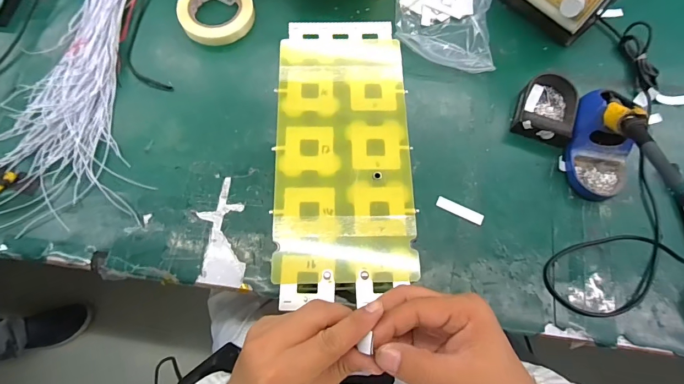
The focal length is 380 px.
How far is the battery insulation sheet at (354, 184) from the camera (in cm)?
39.5
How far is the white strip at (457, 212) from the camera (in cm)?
51.9
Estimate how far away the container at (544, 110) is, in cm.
55.0
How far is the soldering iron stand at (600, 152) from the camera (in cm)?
51.3
